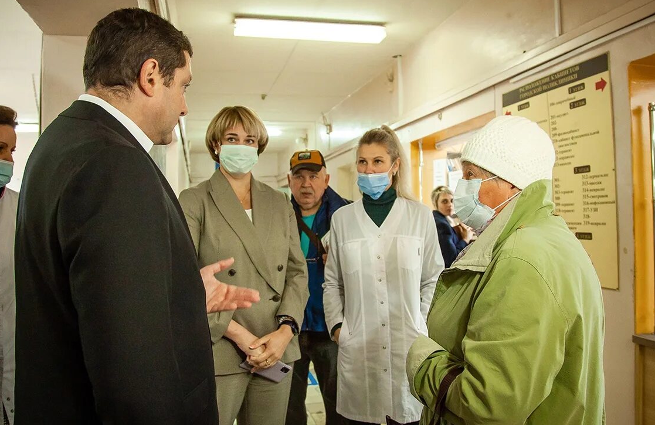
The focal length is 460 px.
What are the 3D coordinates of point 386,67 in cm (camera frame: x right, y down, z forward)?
(70, -172, 541)

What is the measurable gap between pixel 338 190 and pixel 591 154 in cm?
506

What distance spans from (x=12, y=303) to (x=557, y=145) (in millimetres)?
2897

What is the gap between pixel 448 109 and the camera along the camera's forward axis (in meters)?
4.08

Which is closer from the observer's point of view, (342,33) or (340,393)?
(340,393)

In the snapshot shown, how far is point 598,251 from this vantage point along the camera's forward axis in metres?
2.52

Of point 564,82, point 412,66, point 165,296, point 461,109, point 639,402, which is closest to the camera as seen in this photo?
point 165,296

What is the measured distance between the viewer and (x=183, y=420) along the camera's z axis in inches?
34.2

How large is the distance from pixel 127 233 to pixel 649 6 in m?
2.52

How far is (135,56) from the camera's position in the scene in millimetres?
980

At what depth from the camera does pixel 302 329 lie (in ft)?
7.94

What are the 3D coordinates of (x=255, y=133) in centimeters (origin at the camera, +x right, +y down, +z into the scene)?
(-32, -35, 201)

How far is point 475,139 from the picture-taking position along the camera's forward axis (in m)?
1.33

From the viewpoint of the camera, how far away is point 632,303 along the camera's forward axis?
231 centimetres

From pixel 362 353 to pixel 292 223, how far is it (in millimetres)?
650

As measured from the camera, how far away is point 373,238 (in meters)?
2.08

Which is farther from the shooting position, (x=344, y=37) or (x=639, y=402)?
(x=344, y=37)

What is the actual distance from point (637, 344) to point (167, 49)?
2.48 meters

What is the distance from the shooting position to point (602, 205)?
8.15 ft

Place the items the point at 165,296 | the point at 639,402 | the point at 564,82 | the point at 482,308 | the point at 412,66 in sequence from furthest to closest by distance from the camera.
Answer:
the point at 412,66, the point at 564,82, the point at 639,402, the point at 482,308, the point at 165,296

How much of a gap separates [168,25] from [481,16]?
3.16 meters

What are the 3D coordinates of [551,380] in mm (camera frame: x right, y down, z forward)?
(484, 364, 1001)

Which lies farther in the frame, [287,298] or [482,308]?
[287,298]
